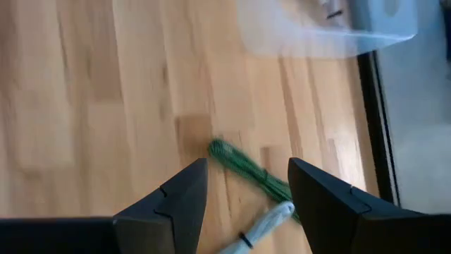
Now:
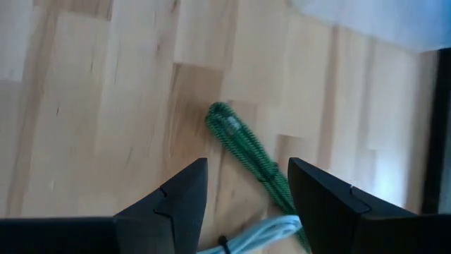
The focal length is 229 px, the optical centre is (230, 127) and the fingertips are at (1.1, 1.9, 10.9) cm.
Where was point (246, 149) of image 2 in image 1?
[240, 165]
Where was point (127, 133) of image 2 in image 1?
[154, 177]
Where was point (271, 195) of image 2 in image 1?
[267, 192]
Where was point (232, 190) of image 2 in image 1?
[238, 197]
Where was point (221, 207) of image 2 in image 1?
[234, 212]
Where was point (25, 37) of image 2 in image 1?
[68, 129]
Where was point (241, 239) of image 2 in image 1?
[254, 230]
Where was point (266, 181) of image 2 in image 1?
[261, 184]
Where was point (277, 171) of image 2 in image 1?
[268, 175]
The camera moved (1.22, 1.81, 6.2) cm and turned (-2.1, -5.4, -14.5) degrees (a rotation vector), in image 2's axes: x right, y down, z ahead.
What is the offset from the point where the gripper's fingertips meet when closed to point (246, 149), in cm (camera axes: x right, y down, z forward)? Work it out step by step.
Same point in image 1: (240, 165)
Lens distortion: small
Corrected for the turn = (240, 165) rotated by (2.1, 5.4, 14.5) degrees = (253, 161)
Disparity in y = 161 - 149 = 12 px
Pixels from centre = 161 - 127 = 34 px
Depth = (focal length × move down - pixels from centre × move ahead) / disparity = (229 × 1.81 - 34 × 6.2) / 12 = (414.49 - 210.8) / 12 = 203.69 / 12 = 17.0 cm
Right of the camera = (x - centre x) × depth / focal length = (246 - 230) × 17.0 / 229 = 1.2 cm
Down from the camera = (y - centre y) × depth / focal length = (149 - 127) × 17.0 / 229 = 1.6 cm
From the fingertips = (right, down, depth) - fingertips = (1.2, 1.6, 17.0) - (1.1, 1.9, 10.9) = (0.1, -0.3, 6.1) cm
Is that point where the fingertips would close? no
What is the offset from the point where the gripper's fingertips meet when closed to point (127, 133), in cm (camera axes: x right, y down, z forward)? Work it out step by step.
Same point in image 1: (154, 177)
Lens distortion: small
Corrected for the turn = (154, 177) rotated by (2.1, 5.4, 14.5) degrees = (169, 150)
Disparity in x = 169 - 127 = 42 px
Pixels from centre = 169 - 230 = -61 px
Depth = (focal length × move right - pixels from centre × move ahead) / disparity = (229 × 1.22 - (-61) × 6.2) / 42 = (279.38 - (-378.2)) / 42 = 657.58 / 42 = 15.7 cm
Right of the camera = (x - centre x) × depth / focal length = (127 - 230) × 15.7 / 229 = -7.1 cm
Down from the camera = (y - centre y) × depth / focal length = (133 - 127) × 15.7 / 229 = 0.4 cm
From the fingertips = (right, down, depth) - fingertips = (-7.1, 0.4, 15.7) - (1.1, 1.9, 10.9) = (-8.2, -1.5, 4.8) cm
Is that point where the fingertips would close? no
